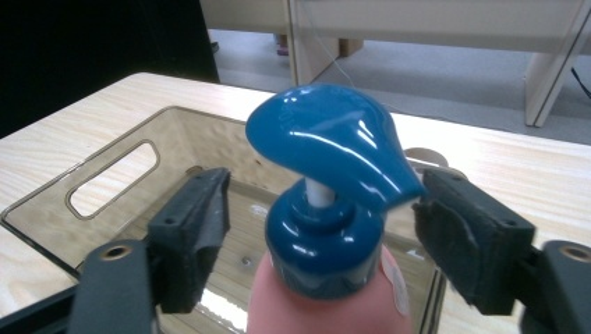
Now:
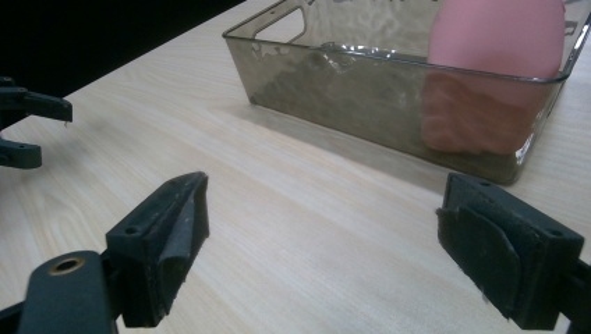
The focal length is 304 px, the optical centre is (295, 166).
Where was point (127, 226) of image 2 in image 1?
on the gripper
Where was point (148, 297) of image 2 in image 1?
on the gripper
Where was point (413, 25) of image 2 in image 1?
[281, 169]
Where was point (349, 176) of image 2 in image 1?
out of view
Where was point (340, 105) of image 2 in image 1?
out of view
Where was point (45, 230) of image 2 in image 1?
out of view
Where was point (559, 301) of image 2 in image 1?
on the gripper
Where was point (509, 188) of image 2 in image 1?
out of view
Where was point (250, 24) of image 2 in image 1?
[57, 186]
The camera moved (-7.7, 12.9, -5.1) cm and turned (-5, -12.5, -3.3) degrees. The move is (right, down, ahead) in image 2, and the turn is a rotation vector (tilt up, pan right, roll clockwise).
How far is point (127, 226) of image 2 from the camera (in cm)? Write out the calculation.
Same point in image 1: it moves with the camera, so can't triangulate
Estimated depth ≈ 6.6 cm
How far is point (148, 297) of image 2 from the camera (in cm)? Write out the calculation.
Same point in image 1: it moves with the camera, so can't triangulate
Estimated depth ≈ 6.6 cm
